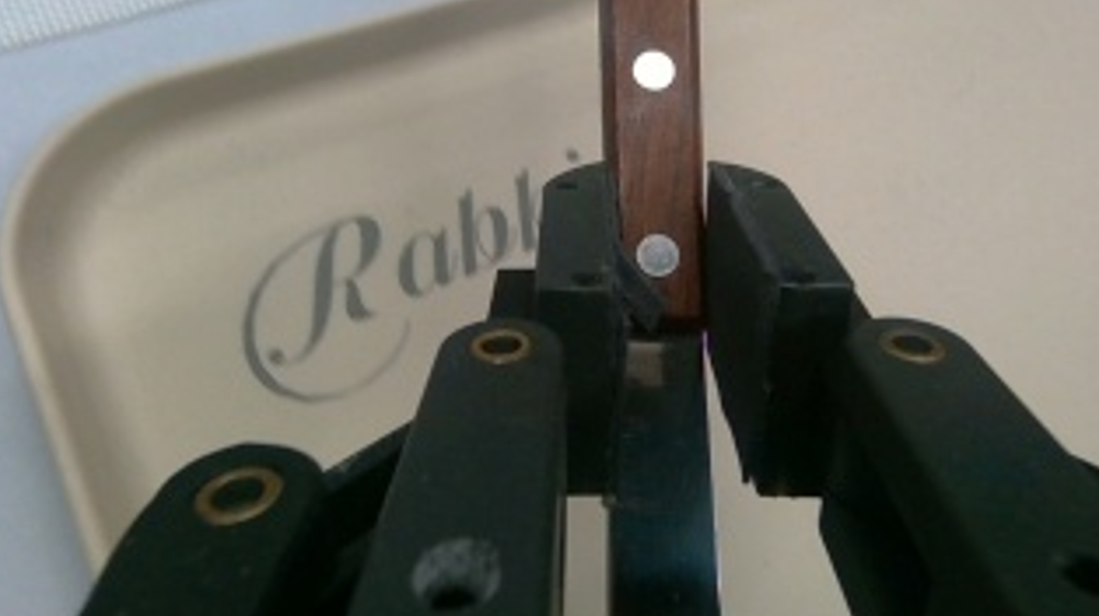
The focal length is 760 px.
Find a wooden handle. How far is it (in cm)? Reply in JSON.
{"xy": [645, 138], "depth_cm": 9.5}
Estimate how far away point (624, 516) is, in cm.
8.7
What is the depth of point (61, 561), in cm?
11.6
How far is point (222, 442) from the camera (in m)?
0.127
